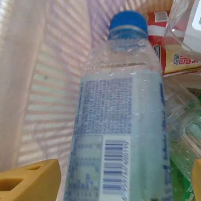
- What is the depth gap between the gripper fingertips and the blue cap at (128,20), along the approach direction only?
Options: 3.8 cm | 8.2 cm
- 8.2 cm
